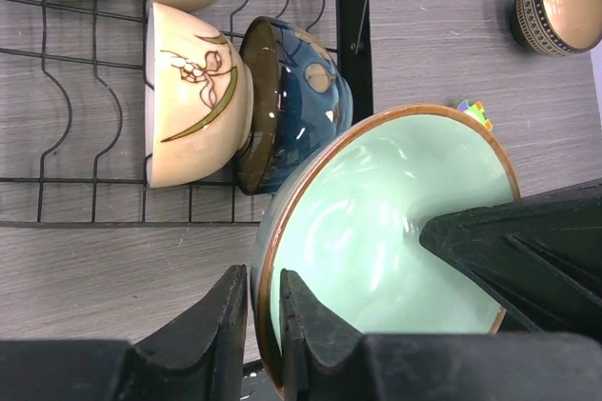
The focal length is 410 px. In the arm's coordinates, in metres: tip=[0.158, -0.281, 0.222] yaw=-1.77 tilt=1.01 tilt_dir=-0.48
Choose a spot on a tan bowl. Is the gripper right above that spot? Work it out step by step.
Tan bowl: pixel (198, 94)
Going straight down, the gripper lands at: (163, 270)
Offset right in the picture ≈ -0.004 m
Offset up in the picture ≈ 0.100 m
Picture right, in the arm's axes = (cos(yaw), sin(yaw)) = (cos(-1.77), sin(-1.77)) = (-0.198, -0.980)
Picture up, in the arm's axes = (-sin(yaw), cos(yaw)) = (0.980, -0.198)
Move = offset right · picture right + offset up · picture up = -0.004 · (-0.198, -0.980) + 0.100 · (0.980, -0.198) = (0.099, -0.016) m
Target = tip + move = (0.158, -0.281) + (0.099, -0.016) = (0.257, -0.297) m
Distance to move = √(0.099² + (-0.016)²) = 0.100 m
Lined up (within 0.02 m)? 0.100 ≥ 0.02, so no
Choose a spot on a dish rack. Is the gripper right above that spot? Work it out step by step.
Dish rack: pixel (50, 168)
Going straight down, the gripper lands at: (163, 270)
Offset right in the picture ≈ -0.087 m
Offset up in the picture ≈ 0.078 m
Picture right, in the arm's axes = (cos(yaw), sin(yaw)) = (cos(-1.77), sin(-1.77)) = (-0.198, -0.980)
Picture up, in the arm's axes = (-sin(yaw), cos(yaw)) = (0.980, -0.198)
Move = offset right · picture right + offset up · picture up = -0.087 · (-0.198, -0.980) + 0.078 · (0.980, -0.198) = (0.094, 0.070) m
Target = tip + move = (0.158, -0.281) + (0.094, 0.070) = (0.252, -0.211) m
Distance to move = √(0.094² + 0.070²) = 0.117 m
Lined up (within 0.02 m)? 0.117 ≥ 0.02, so no
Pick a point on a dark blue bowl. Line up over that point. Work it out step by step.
Dark blue bowl: pixel (302, 93)
Going straight down, the gripper lands at: (163, 270)
Offset right in the picture ≈ 0.055 m
Offset up in the picture ≈ 0.106 m
Picture right, in the arm's axes = (cos(yaw), sin(yaw)) = (cos(-1.77), sin(-1.77)) = (-0.198, -0.980)
Picture up, in the arm's axes = (-sin(yaw), cos(yaw)) = (0.980, -0.198)
Move = offset right · picture right + offset up · picture up = 0.055 · (-0.198, -0.980) + 0.106 · (0.980, -0.198) = (0.093, -0.075) m
Target = tip + move = (0.158, -0.281) + (0.093, -0.075) = (0.251, -0.356) m
Distance to move = √(0.093² + (-0.075)²) = 0.119 m
Lined up before the move (within 0.02 m)? 0.119 ≥ 0.02, so no
